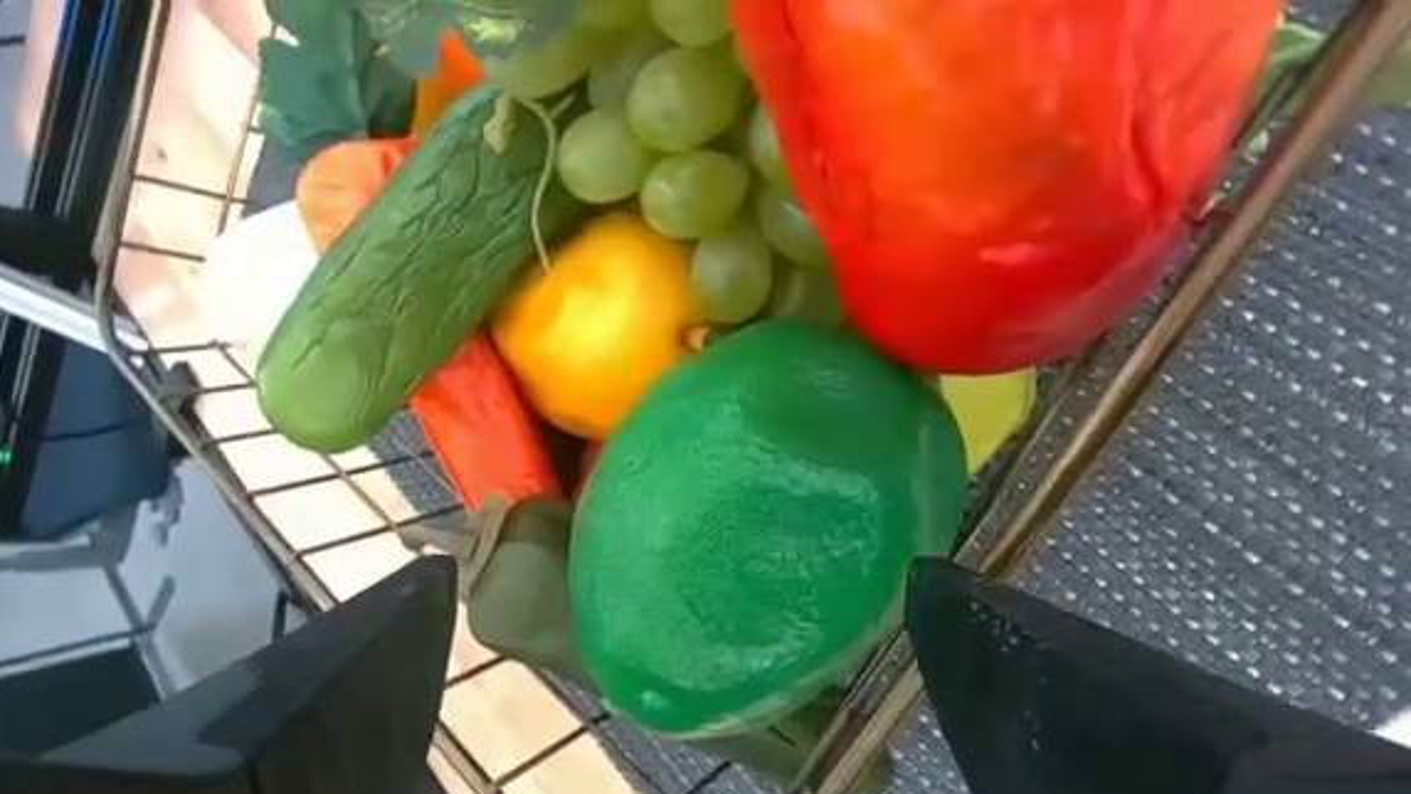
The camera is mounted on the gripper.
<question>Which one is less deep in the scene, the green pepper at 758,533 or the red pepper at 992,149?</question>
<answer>the red pepper</answer>
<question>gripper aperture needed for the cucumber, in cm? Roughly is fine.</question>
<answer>3 cm</answer>
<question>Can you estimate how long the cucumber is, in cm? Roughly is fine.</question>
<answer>8 cm</answer>
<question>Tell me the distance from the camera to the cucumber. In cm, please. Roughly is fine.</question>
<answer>17 cm</answer>
